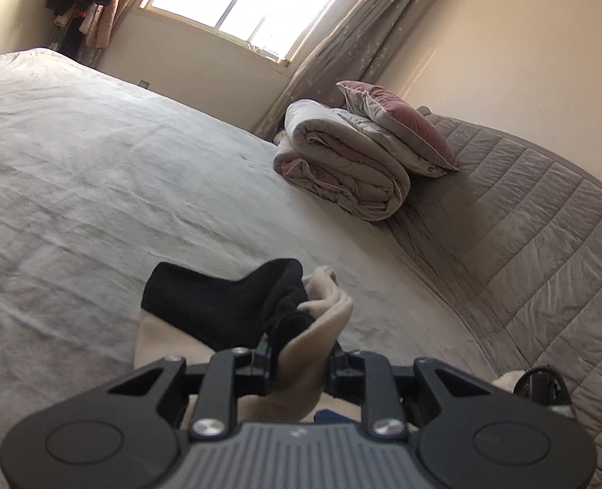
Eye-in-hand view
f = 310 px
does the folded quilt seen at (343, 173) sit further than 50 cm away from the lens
yes
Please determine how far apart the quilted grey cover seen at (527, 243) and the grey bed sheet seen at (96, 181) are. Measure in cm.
107.6 cm
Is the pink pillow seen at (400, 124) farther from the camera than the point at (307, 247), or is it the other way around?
the pink pillow seen at (400, 124)
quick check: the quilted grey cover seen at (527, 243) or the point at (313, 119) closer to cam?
the quilted grey cover seen at (527, 243)
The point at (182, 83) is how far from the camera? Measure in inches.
81.7 in
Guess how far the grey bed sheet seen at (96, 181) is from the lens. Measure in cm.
41.5 cm
